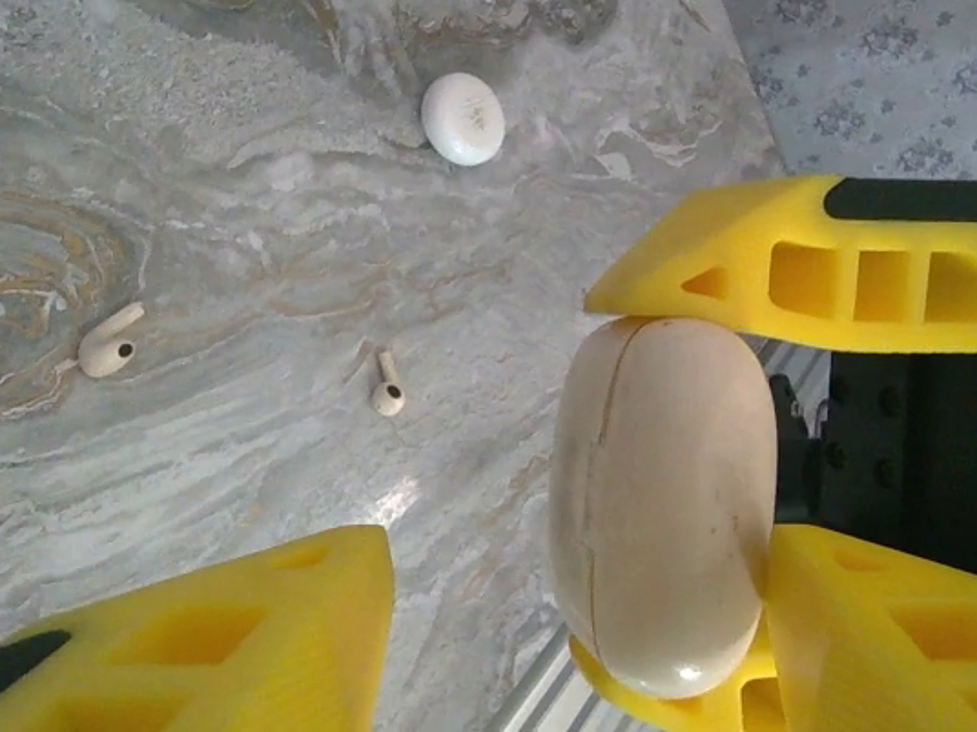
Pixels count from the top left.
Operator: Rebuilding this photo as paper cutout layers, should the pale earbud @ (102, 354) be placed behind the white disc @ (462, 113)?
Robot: no
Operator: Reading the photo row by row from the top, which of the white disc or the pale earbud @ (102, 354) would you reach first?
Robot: the white disc
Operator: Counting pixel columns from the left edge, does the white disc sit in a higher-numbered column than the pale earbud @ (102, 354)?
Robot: yes
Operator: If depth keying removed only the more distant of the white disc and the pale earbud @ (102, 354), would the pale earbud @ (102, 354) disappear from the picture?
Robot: no
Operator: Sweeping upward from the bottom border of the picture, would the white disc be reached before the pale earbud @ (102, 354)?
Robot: no
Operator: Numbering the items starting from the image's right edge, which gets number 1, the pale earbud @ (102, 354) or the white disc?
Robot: the white disc
